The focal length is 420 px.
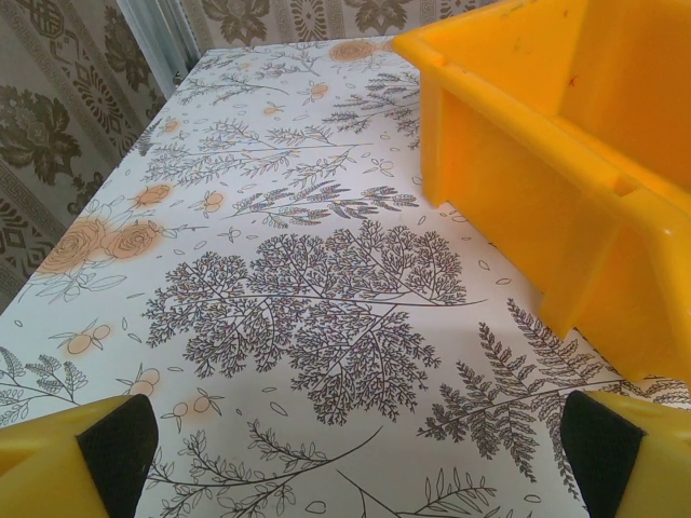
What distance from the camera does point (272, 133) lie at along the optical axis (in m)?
0.30

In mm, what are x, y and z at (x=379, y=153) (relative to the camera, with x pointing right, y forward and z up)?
(19, 265, 67)

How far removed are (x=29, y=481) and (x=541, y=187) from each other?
155 millimetres

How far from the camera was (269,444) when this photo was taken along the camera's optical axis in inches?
6.27

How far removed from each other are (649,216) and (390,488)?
0.380ft

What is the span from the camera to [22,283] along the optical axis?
29.8 centimetres

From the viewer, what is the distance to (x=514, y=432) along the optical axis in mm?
150

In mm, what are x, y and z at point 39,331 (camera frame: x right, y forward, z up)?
(-157, 211, -37)

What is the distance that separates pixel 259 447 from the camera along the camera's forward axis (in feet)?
0.52

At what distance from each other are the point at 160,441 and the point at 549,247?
171 millimetres

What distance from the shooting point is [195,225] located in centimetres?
24.6

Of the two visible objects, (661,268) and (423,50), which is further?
(423,50)

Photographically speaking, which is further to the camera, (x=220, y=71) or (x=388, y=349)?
(x=220, y=71)

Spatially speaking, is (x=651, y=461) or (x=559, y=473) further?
(x=559, y=473)

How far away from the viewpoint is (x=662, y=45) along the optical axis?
19.2cm

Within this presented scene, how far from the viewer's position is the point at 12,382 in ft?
0.64

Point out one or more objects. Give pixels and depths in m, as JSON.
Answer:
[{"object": "table", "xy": [301, 291], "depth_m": 0.204}]

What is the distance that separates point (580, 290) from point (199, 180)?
227 mm
